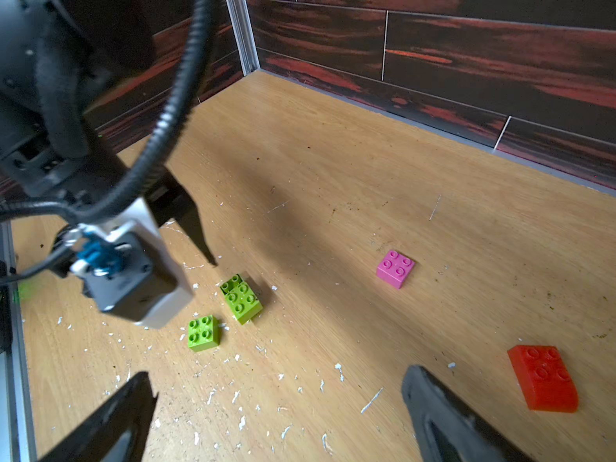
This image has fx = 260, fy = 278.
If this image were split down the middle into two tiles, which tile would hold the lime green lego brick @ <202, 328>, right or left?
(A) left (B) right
(A) left
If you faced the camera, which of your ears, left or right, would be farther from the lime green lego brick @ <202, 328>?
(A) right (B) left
(B) left
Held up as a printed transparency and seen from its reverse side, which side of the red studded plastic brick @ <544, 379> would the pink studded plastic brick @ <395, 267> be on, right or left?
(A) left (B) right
(B) right
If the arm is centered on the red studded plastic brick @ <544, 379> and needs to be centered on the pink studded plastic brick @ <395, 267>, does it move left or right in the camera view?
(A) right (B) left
(B) left
